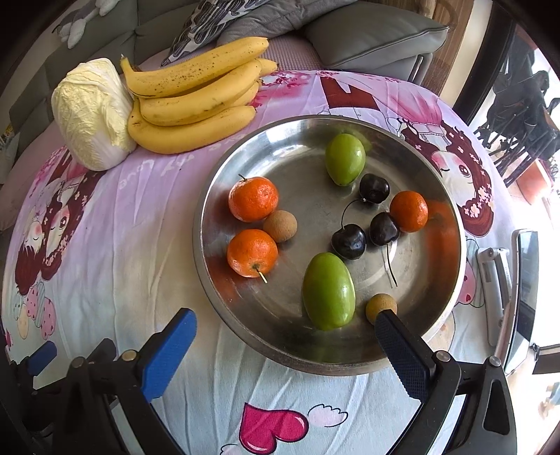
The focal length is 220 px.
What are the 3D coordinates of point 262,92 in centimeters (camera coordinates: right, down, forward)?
(-3.4, -24.2, 27.3)

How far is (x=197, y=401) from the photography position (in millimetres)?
129

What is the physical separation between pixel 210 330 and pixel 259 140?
176mm

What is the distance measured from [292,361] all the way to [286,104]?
301 millimetres

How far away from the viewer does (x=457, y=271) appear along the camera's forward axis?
135mm

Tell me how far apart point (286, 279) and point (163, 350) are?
0.115 metres

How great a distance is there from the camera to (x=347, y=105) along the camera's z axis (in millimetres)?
250

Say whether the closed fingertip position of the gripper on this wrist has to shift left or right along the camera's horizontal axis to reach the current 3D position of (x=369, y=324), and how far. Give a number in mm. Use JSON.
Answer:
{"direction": "right", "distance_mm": 66}

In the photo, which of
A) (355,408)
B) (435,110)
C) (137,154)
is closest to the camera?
(355,408)

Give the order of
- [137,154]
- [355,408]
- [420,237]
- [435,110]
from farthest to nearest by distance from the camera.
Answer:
[435,110] > [137,154] > [420,237] > [355,408]

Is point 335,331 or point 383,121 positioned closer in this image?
point 335,331

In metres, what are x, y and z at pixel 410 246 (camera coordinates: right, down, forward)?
(0.118, 0.000, 0.176)

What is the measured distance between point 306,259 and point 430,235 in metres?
0.125

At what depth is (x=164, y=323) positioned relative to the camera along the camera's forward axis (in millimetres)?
155

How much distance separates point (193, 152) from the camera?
8.96 inches

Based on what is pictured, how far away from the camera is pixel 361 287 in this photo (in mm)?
166

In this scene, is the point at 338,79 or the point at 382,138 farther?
the point at 338,79

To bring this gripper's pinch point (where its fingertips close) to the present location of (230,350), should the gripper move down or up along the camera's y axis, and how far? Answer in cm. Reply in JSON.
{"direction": "down", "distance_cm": 4.3}

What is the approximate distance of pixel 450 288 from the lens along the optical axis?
0.437 ft

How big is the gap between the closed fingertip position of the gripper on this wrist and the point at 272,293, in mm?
41

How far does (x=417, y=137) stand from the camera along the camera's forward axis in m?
0.223

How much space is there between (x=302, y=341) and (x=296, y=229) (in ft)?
0.289

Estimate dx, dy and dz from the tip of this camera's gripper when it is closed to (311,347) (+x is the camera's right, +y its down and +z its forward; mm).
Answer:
(18, 34, 10)

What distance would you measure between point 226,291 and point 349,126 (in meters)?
0.200

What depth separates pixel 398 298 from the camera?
160 mm

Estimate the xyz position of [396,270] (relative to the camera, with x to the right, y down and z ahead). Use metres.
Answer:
(0.098, 0.021, 0.170)
